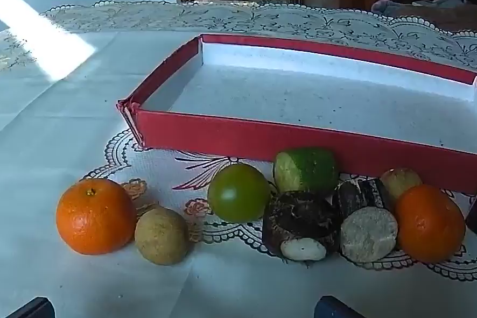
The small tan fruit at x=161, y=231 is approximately 27 millimeters in width.
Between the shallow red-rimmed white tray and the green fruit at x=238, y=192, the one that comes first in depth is the green fruit.
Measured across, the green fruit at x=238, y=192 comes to 32 millimeters.
